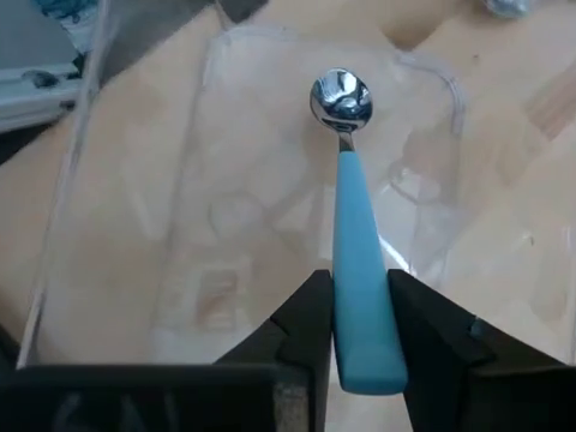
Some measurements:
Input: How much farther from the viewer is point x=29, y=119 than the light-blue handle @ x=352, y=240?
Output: About 0.095 m
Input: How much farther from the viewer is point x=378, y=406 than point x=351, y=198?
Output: About 0.076 m
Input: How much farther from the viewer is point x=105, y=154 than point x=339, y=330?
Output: About 0.123 m
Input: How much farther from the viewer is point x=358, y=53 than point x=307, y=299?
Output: About 0.133 m
